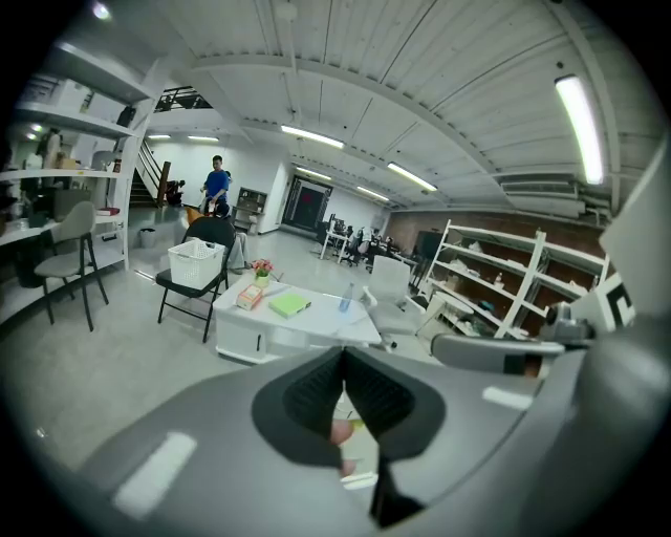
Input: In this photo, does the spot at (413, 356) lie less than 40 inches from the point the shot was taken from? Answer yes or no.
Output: no
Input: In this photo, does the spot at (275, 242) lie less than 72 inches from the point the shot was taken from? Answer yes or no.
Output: no
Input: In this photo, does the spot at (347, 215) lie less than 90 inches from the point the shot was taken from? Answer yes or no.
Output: no
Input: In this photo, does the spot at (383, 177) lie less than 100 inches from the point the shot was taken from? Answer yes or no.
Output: no
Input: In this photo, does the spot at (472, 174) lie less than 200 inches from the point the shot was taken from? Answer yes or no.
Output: yes
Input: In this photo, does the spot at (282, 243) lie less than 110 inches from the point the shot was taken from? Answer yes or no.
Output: no
